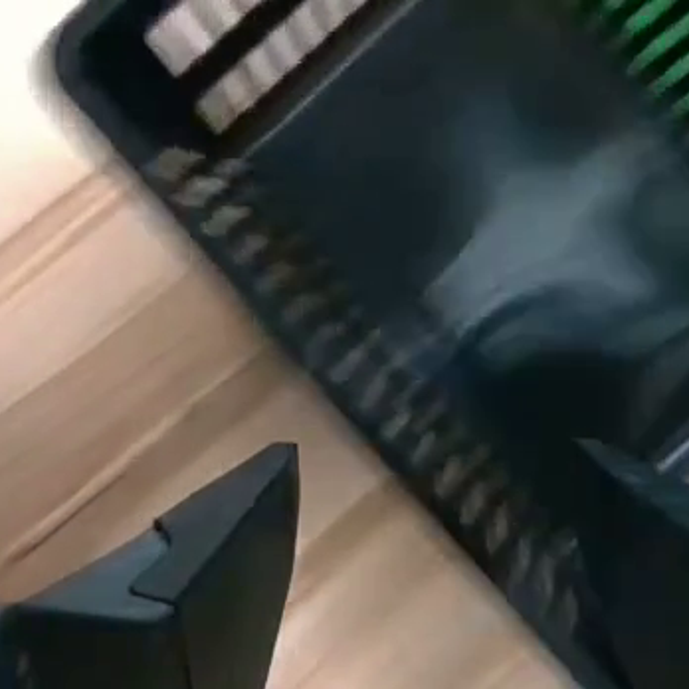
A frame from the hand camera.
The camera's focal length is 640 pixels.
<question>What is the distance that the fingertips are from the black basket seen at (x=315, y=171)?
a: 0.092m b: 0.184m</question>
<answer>a</answer>
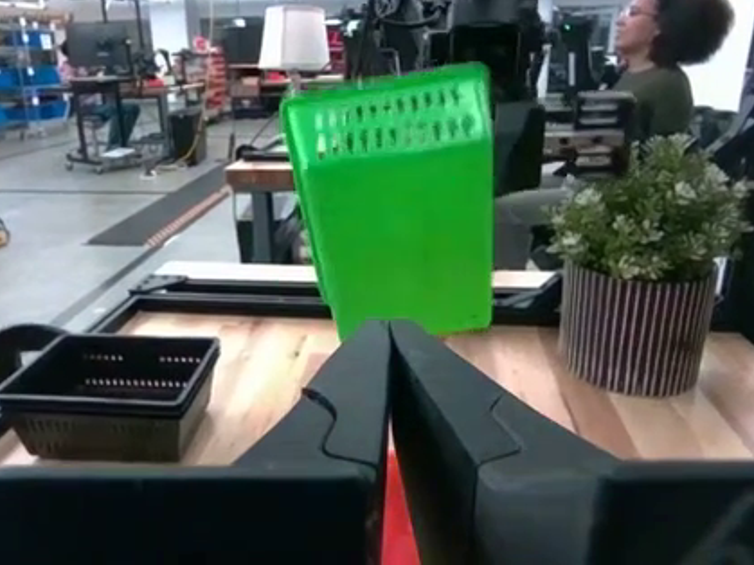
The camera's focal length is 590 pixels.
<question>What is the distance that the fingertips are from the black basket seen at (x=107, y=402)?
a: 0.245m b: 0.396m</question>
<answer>b</answer>
